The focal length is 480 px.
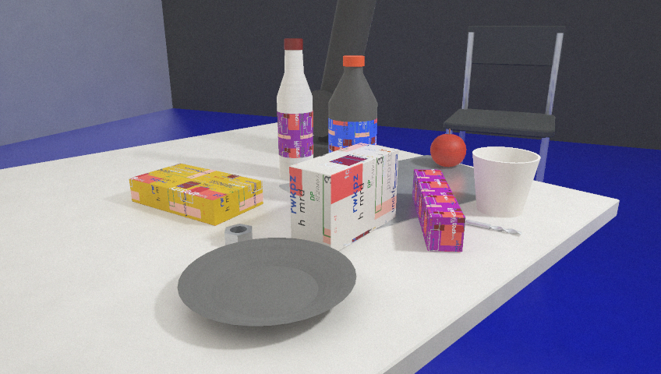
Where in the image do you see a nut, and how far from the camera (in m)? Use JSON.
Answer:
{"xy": [238, 233], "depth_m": 0.581}

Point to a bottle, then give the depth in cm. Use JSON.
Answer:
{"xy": [294, 111], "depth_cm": 78.8}

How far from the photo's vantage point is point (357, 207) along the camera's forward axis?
583mm

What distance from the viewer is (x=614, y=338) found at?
1391 millimetres

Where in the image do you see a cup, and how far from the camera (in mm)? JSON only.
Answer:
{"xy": [503, 179], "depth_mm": 647}

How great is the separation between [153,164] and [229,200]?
34.5 cm

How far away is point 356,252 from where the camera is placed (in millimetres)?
571

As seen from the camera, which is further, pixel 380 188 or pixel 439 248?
pixel 380 188

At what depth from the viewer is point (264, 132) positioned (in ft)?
3.92

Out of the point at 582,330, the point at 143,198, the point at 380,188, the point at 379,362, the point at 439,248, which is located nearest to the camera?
the point at 379,362

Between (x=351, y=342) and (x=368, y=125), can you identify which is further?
(x=368, y=125)

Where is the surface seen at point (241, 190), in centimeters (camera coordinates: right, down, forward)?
(-12.5, 0.5, 67.5)

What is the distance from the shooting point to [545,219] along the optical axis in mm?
667

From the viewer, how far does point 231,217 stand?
0.67 meters

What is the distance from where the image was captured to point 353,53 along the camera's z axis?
873 millimetres

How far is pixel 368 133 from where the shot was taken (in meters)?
0.68

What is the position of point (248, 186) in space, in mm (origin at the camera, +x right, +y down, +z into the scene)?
(-117, -1, 686)

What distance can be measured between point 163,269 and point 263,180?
1.073 ft

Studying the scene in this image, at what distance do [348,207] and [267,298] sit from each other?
0.509 ft

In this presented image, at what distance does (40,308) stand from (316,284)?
26.4 cm
